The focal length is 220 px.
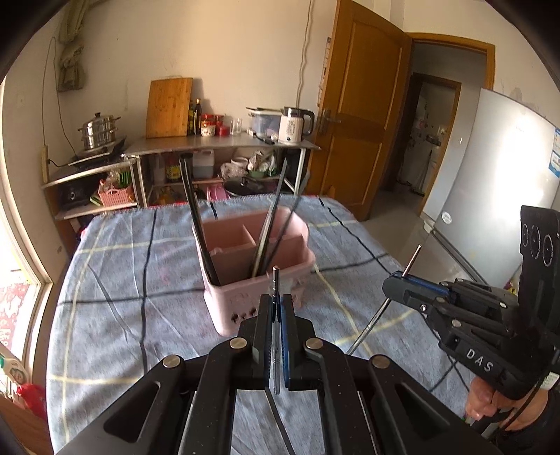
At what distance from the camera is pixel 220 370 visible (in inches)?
2.57

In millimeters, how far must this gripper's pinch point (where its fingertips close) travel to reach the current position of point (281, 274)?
135

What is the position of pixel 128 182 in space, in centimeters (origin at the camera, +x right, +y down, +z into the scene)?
(-87.4, -37.1, 100.6)

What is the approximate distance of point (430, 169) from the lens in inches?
118.10

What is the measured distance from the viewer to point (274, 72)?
122.6 cm

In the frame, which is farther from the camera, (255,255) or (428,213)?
(428,213)

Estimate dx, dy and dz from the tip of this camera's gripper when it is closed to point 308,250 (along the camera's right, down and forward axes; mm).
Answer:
(44, -27, 177)

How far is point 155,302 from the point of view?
12.27 inches

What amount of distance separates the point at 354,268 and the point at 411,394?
1.353 ft

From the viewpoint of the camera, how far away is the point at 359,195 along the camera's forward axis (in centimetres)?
181.7

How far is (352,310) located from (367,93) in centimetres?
158.0

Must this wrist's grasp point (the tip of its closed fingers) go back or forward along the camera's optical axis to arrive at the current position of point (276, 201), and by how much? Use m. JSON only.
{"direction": "forward", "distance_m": 0.129}

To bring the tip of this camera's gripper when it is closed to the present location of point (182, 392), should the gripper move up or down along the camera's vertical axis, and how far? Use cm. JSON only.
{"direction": "down", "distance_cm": 1.8}

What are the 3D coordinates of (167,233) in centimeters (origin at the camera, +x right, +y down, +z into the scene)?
(-25.5, -2.7, 45.2)

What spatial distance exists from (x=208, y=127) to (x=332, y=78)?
906 millimetres

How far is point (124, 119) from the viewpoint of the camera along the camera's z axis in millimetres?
1044

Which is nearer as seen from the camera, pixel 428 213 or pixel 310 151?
pixel 310 151

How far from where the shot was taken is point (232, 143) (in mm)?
1150

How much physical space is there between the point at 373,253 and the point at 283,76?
153.3 centimetres

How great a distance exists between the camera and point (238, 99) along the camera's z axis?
50.94 inches

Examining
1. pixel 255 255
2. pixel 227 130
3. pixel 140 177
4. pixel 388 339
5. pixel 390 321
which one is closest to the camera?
pixel 255 255

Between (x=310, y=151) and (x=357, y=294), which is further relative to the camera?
(x=310, y=151)

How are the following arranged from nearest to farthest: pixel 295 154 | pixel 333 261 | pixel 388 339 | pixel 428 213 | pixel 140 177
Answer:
pixel 388 339 < pixel 333 261 < pixel 140 177 < pixel 295 154 < pixel 428 213

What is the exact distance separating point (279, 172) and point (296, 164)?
0.239 meters

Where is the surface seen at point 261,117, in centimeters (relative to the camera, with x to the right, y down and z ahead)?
(-10.7, -85.0, 125.0)

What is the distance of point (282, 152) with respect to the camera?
1616 mm

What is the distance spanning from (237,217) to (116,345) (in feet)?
0.910
